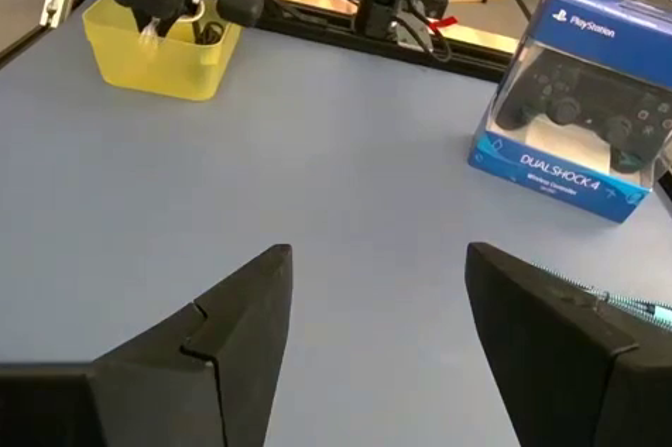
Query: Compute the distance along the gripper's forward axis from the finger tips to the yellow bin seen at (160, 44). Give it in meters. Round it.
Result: 0.34 m.
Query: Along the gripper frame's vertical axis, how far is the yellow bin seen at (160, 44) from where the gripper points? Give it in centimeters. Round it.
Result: Up 3 cm.
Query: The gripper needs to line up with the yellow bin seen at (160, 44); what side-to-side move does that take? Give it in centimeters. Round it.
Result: Left 18 cm.
